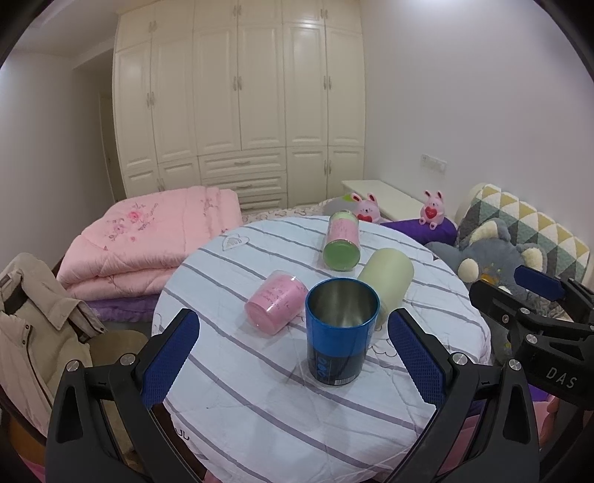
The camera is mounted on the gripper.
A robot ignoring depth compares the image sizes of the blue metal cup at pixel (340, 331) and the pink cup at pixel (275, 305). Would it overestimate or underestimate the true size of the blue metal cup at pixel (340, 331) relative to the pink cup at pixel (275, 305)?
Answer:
overestimate
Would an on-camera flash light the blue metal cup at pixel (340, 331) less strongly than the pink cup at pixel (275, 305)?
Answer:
no
